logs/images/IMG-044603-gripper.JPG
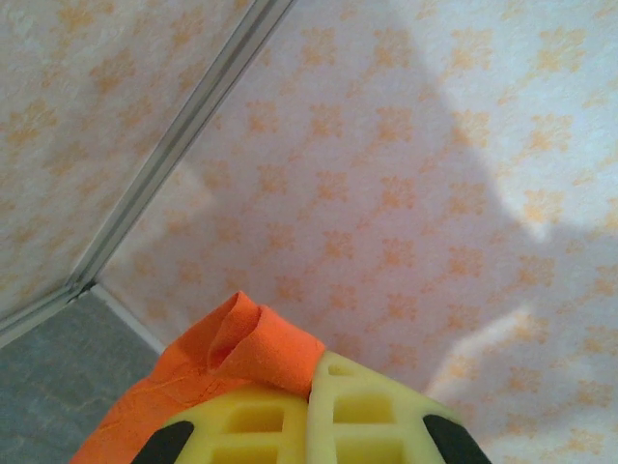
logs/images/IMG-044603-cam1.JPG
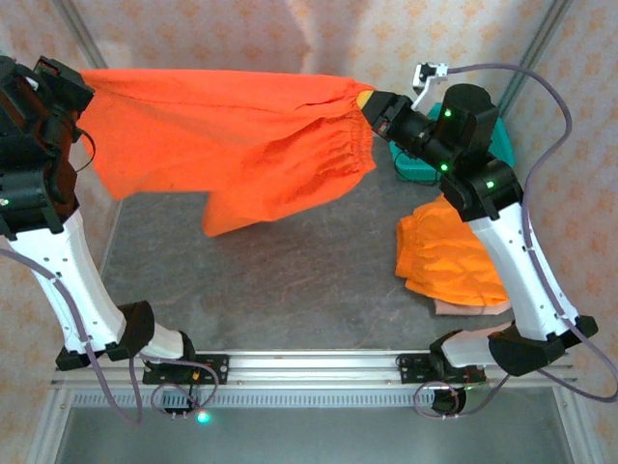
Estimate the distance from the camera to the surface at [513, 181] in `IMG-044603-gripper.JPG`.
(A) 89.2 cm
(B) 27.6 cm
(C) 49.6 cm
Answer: (C) 49.6 cm
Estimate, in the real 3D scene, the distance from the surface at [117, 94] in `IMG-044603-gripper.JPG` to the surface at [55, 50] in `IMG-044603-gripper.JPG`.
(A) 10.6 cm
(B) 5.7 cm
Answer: (A) 10.6 cm
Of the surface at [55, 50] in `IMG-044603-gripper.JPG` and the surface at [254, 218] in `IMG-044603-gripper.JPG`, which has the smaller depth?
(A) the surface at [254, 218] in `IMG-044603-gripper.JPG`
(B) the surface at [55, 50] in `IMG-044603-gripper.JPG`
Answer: (B) the surface at [55, 50] in `IMG-044603-gripper.JPG`
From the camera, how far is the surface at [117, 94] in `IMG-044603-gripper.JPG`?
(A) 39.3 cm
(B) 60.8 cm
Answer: (A) 39.3 cm
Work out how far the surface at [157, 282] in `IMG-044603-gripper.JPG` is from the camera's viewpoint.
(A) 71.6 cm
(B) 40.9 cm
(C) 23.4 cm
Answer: (A) 71.6 cm
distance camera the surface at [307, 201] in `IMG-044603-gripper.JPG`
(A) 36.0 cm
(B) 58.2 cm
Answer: (B) 58.2 cm
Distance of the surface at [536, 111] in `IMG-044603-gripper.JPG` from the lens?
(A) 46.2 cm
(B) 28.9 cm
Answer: (A) 46.2 cm
